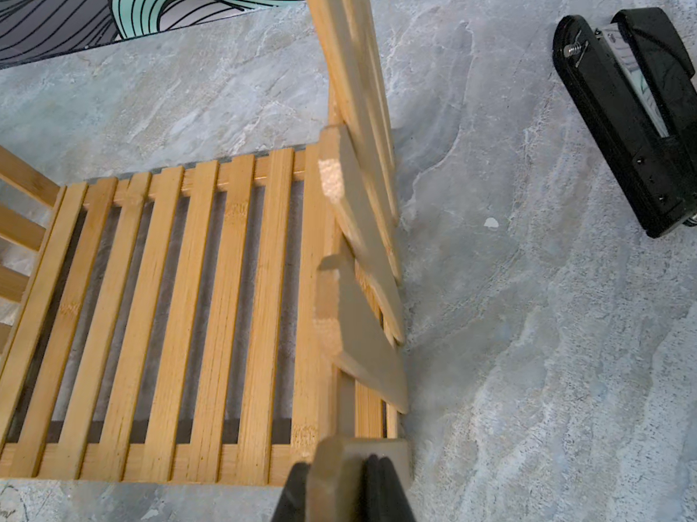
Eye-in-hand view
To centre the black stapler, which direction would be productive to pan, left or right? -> right
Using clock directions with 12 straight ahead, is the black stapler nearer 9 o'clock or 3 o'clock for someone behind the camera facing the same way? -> 3 o'clock
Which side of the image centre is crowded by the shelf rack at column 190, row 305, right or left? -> left
